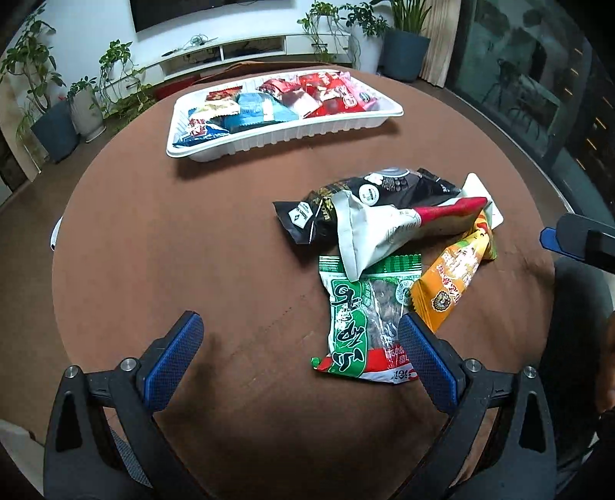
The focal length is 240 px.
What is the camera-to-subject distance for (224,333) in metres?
0.150

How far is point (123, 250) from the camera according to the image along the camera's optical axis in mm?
185

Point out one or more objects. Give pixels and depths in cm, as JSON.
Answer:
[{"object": "green packet", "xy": [356, 326], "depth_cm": 14.3}, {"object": "white tray", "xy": [292, 133], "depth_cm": 25.7}, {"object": "white-and-red packet", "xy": [388, 227], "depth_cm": 14.1}, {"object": "orange packet", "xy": [449, 280], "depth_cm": 13.6}, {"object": "brown cloth-covered table", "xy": [192, 249], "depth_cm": 18.6}, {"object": "black packet", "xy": [369, 193], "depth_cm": 17.5}]

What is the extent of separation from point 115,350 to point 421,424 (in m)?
0.236

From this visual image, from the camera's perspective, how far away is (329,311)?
0.159m

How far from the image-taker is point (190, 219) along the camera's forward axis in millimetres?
204

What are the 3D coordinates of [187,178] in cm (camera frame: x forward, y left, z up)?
(23.5, 12.9, 7.9)

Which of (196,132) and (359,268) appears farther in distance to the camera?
(196,132)

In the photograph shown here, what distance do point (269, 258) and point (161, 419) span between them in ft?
0.496

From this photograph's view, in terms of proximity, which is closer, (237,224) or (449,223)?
(449,223)

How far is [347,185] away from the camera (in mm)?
175

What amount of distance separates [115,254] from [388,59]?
2787 mm

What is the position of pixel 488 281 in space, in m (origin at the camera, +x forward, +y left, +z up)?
(0.166, -0.169, -0.030)

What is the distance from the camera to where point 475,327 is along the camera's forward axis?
14.6 centimetres

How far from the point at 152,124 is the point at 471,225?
1.650 ft

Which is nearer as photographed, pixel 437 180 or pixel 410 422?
pixel 410 422

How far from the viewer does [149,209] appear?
212mm

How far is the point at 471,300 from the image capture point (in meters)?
0.158
